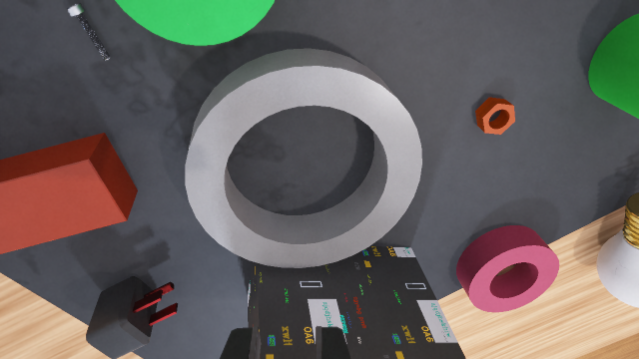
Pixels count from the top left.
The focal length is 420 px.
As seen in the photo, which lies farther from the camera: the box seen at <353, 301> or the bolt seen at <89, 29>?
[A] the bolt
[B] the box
B
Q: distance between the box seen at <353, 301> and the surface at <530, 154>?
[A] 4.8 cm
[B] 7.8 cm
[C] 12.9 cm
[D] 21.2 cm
C
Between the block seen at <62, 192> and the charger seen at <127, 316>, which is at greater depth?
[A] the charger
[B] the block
A
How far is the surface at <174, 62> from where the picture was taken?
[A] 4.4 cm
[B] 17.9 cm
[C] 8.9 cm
B
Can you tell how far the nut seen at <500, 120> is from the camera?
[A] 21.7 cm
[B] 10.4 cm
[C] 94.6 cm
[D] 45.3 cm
A
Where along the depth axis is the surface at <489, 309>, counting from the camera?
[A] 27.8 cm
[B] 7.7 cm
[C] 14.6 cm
A
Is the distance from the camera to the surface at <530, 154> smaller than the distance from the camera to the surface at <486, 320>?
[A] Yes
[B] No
A
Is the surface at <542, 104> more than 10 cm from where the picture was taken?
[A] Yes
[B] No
A
